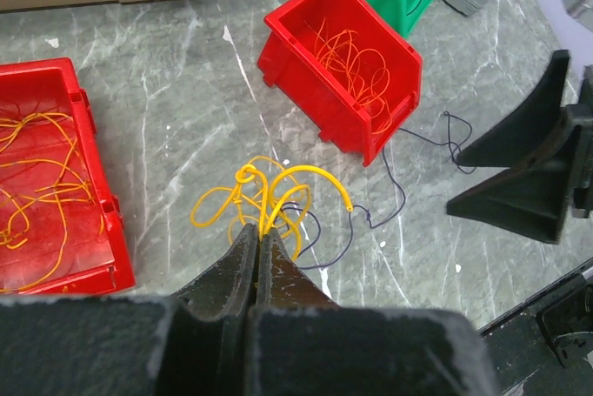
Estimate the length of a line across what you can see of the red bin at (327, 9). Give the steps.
Real size ≈ 18.7 cm
Edges: (280, 6), (399, 125)
Apparent size = √((399 − 280)² + (125 − 6)²) = 168 px
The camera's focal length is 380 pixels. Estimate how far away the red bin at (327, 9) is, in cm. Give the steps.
Depth = focal length × real size ÷ apparent size = 380 × 18.7 ÷ 168 = 42.3 cm
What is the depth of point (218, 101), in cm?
40.4
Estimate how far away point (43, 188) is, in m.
0.318
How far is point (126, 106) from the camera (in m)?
0.369
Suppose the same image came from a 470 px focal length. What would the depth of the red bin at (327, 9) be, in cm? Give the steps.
Depth = focal length × real size ÷ apparent size = 470 × 18.7 ÷ 168 = 52.3 cm
